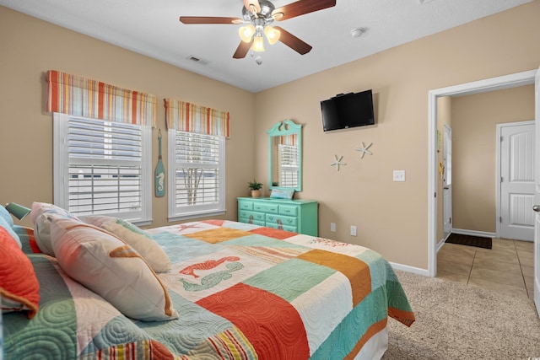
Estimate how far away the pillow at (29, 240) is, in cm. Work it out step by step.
Endpoints: (15, 225), (41, 253)
Physical span ~ 19.8 cm
Span in the image = sqrt((41 - 15)**2 + (253 - 225)**2) = 38 px
Focal length ~ 260 px
Depth = focal length * physical span / span in the image = 260 * 19.8 / 38 = 135.5 cm
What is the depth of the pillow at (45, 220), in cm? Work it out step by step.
Endpoints: (70, 212), (42, 252)
Physical span ~ 21.9 cm
Span in the image = sqrt((70 - 42)**2 + (252 - 212)**2) = 49 px
Depth = focal length * physical span / span in the image = 260 * 21.9 / 49 = 116.2 cm
